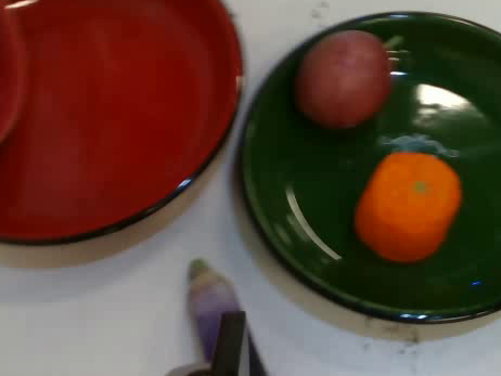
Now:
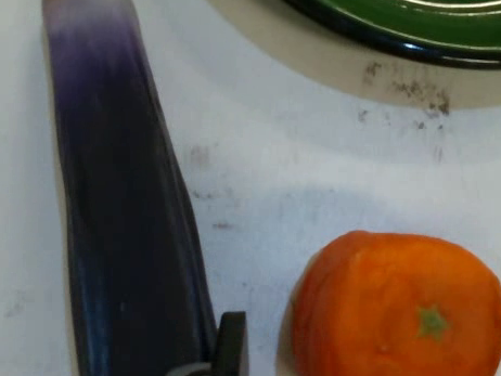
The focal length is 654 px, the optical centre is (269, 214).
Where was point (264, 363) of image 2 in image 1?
out of view
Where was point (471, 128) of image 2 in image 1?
[433, 352]
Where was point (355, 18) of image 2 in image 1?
[352, 299]
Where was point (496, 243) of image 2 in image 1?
out of view
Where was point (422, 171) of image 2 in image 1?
out of view
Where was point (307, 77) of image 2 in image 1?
[331, 325]
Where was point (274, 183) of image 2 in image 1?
out of view
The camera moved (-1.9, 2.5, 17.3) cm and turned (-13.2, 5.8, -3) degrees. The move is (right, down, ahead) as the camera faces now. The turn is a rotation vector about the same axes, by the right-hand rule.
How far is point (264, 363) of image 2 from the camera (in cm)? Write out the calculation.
Same point in image 1: out of view, so can't triangulate
Depth ≈ 22.2 cm
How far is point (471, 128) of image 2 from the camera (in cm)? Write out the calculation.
Same point in image 1: (433, 352)
Lens distortion: small
Without the rotation = (433, 352) rotated by (13.2, -5.8, 3) degrees = (358, 204)
Parallax in x = 358 - 471 = -113 px
Pixels from centre = 358 - 269 = 89 px
Depth = (focal length · move right - pixels from centre · move ahead) / parallax = (654 · (-1.9) - 89 · 17.3) / (-113) = (-1242.6 - 1539.7) / (-113) = -2782.3 / (-113) = 24.6 cm
